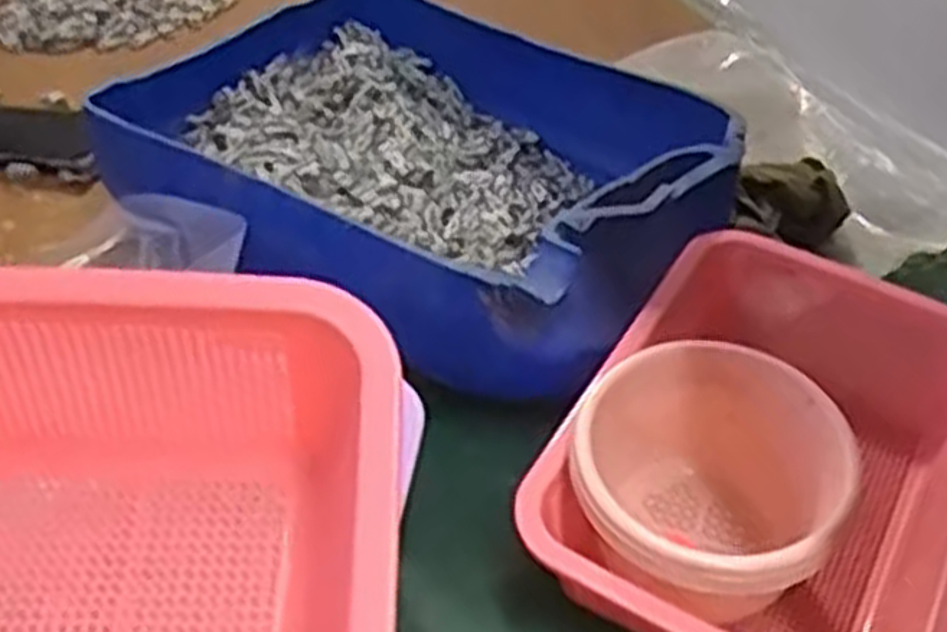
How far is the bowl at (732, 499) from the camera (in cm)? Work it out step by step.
Edge pixels: (568, 470), (862, 470)
Actual size ~ 16.3 cm
Size in the image = 862 - 568 = 294 px
Focal length ~ 1120 px
Distance = focal length * actual size / size in the image = 1120 * 16.3 / 294 = 62.1 cm
